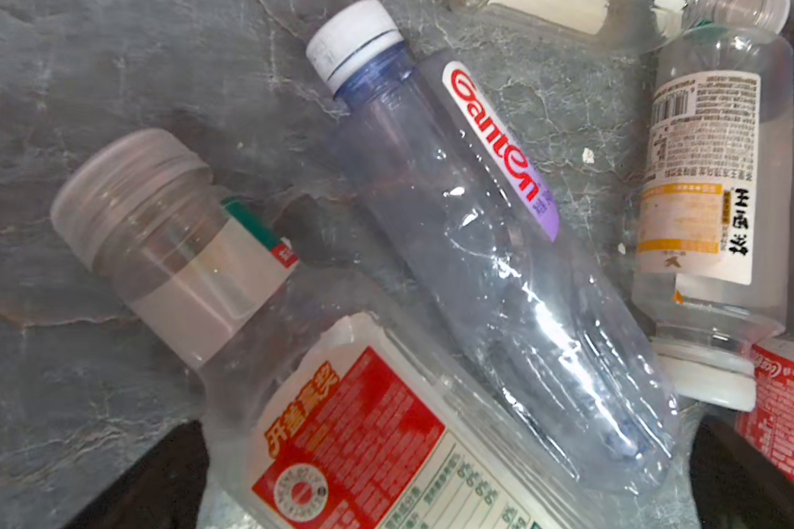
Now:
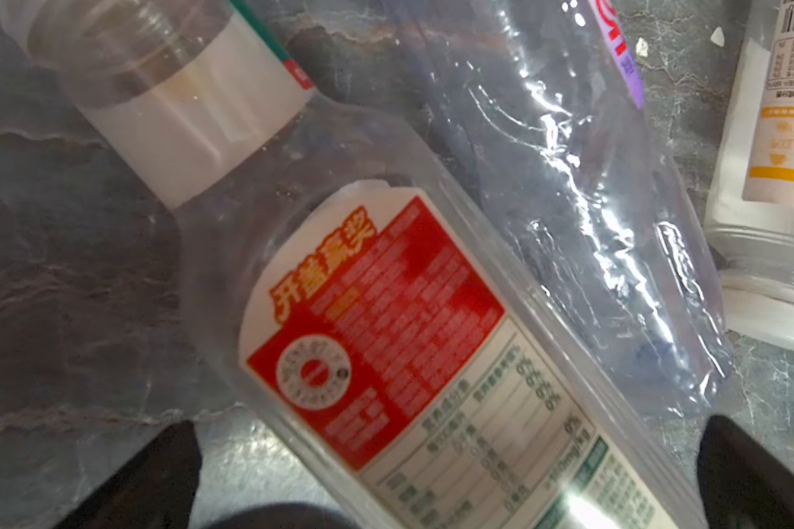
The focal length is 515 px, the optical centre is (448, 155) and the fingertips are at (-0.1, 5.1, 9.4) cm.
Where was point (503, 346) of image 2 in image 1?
[445, 456]
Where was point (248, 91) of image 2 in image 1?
[242, 275]
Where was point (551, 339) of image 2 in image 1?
[488, 444]
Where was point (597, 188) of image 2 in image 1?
[524, 306]
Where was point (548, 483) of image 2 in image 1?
out of view
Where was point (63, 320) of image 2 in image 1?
[123, 461]
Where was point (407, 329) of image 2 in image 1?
[367, 451]
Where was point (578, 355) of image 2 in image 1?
[518, 453]
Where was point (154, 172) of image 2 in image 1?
[180, 342]
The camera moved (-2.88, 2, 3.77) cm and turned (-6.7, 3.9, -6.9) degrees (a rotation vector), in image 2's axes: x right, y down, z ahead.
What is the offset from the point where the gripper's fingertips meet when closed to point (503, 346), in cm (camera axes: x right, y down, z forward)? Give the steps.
Same point in image 1: (445, 456)
Lens distortion: small
Without the rotation = (445, 456) rotated by (6.7, -3.9, 6.9) degrees = (380, 377)
Parallax in x = 380 - 503 = -123 px
Pixels from centre = 380 - 448 = -68 px
Depth = (focal length * move right - pixels from centre * move ahead) / parallax = (515 * (-2.88) - (-68) * 3.77) / (-123) = (-1483.2 - (-256.36)) / (-123) = -1226.84 / (-123) = 10.0 cm
Right of the camera: about 1.1 cm
Down from the camera: about 3.4 cm
Offset = (right, down, depth) - fingertips = (1.1, 3.4, 10.0) - (-0.1, 5.1, 9.4) = (1.2, -1.7, 0.6) cm
Would the fingertips close on that exact spot? maybe
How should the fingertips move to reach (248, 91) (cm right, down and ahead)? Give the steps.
Same point in image 1: (242, 275)
Lens distortion: small, but non-square pixels can throw off triangulation
Depth by eye: about 10.7 cm
Right of the camera = (x - centre x) * depth / focal length = (248 - 448) * 10.7 / 515 = -4.2 cm
Down from the camera = (y - centre y) * depth / focal length = (91 - 155) * 10.7 / 515 = -1.3 cm
Offset = (right, down, depth) - fingertips = (-4.2, -1.3, 10.7) - (-0.1, 5.1, 9.4) = (-4.1, -6.4, 1.3) cm
Would the fingertips close on that exact spot? no
